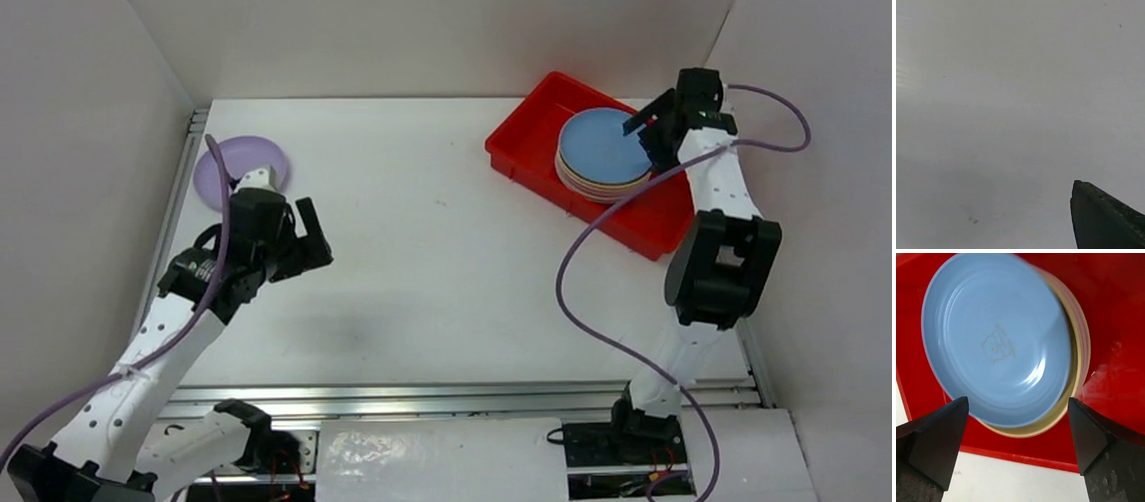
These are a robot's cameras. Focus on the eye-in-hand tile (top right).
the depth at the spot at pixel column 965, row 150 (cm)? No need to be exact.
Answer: 34cm.
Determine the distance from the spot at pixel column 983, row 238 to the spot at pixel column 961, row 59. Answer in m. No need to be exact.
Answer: 0.16m.
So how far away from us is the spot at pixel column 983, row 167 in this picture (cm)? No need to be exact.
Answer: 35cm.
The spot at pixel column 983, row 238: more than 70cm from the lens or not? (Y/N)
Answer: N.
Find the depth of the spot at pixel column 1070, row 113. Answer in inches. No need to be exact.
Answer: 15in.
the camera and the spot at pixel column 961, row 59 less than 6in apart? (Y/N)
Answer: N.
